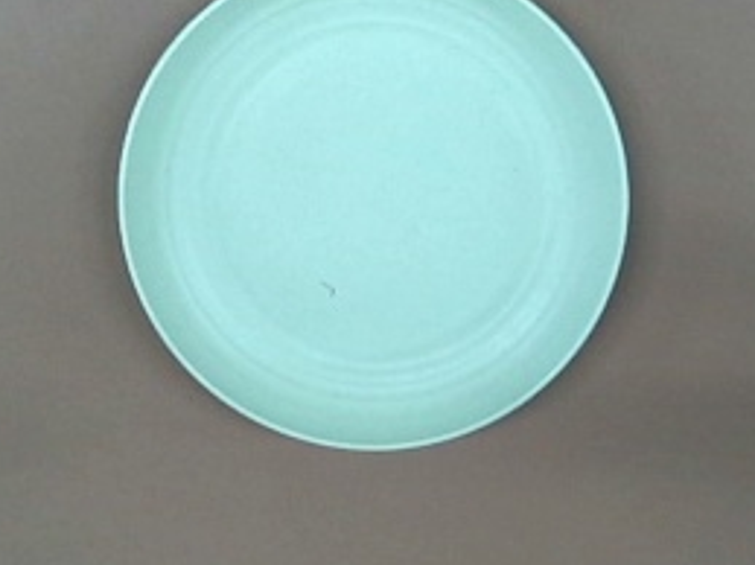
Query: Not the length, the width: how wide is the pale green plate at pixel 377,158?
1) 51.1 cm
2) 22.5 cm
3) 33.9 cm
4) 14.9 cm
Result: 2)
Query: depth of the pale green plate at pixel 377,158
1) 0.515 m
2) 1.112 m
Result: 1)
